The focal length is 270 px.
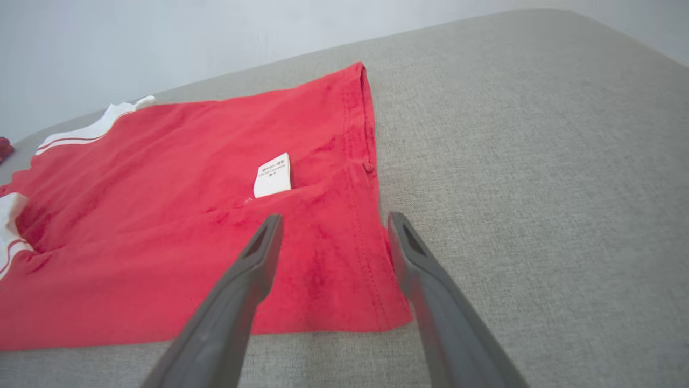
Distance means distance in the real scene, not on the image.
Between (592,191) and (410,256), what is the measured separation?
0.14m

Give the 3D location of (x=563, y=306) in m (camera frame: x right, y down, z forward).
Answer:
(0.103, 0.044, 0.120)

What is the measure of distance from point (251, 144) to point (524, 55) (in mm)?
276

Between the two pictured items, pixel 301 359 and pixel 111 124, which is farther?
pixel 111 124

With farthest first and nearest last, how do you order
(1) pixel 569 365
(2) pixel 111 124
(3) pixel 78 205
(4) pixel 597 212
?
(2) pixel 111 124
(3) pixel 78 205
(4) pixel 597 212
(1) pixel 569 365

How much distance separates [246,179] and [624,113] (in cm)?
28.5

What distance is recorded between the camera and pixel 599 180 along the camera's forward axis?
0.15 meters

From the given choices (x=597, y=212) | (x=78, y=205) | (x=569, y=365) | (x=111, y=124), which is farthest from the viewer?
(x=111, y=124)

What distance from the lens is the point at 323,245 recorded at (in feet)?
0.52

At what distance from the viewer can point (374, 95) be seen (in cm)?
24.6

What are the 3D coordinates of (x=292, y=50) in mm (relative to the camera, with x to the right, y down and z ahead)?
(-106, -327, 526)

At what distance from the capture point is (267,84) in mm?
310

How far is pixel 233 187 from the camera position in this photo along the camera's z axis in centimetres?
20.6

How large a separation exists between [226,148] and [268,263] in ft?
0.59

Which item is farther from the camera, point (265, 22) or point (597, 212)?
point (265, 22)

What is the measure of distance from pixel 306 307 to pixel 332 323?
1.7 centimetres

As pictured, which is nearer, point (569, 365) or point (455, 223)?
point (569, 365)

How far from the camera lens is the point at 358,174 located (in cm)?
16.5

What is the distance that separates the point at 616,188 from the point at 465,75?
15.6 centimetres

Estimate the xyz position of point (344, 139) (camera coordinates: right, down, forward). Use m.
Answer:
(0.000, -0.058, 0.206)

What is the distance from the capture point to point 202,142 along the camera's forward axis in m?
0.25

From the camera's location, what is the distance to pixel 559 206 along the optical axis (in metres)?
0.15

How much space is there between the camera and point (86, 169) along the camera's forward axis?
0.26 meters
